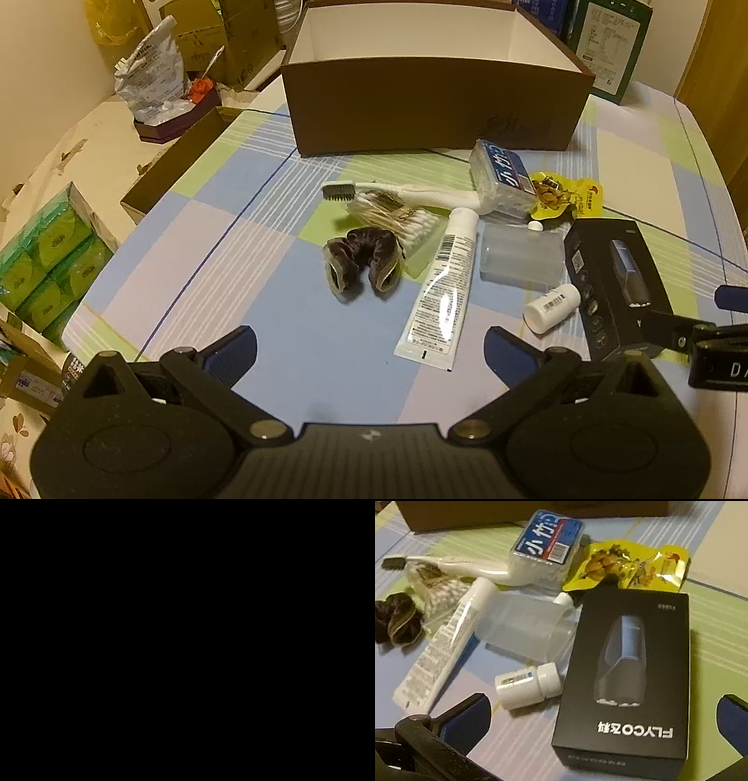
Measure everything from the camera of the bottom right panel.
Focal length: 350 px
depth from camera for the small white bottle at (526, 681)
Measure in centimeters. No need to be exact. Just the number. 23
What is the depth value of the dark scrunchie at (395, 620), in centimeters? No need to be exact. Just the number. 27
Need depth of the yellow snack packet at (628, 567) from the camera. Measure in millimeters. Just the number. 303
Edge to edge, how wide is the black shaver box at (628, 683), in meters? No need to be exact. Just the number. 0.08
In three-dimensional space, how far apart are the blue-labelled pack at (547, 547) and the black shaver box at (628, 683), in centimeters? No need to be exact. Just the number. 15
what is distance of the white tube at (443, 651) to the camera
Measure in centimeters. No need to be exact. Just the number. 27
